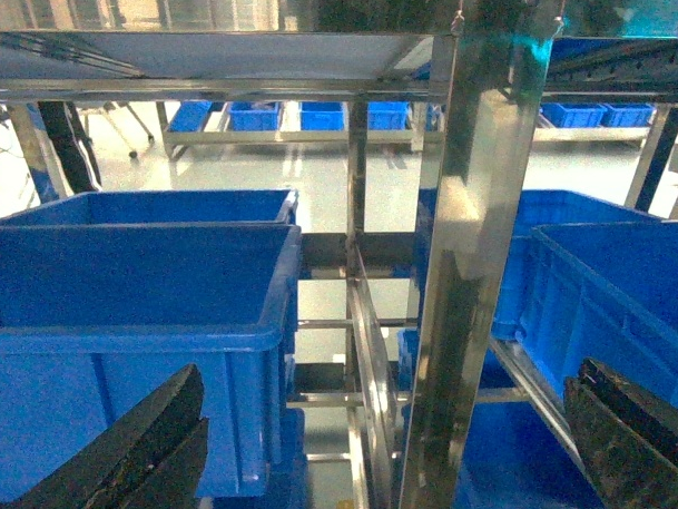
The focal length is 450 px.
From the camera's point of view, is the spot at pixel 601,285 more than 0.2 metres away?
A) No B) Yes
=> B)
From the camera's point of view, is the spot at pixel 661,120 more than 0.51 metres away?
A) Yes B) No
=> A)
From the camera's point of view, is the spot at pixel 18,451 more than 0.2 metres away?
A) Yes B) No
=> A)
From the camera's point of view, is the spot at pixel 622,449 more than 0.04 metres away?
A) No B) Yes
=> B)
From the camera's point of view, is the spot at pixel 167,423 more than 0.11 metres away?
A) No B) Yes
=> A)
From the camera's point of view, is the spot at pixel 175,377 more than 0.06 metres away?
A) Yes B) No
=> A)
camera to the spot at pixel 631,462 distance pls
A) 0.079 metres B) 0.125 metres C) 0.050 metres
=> A)
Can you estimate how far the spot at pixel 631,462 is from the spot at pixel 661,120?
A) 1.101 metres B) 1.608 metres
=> A)
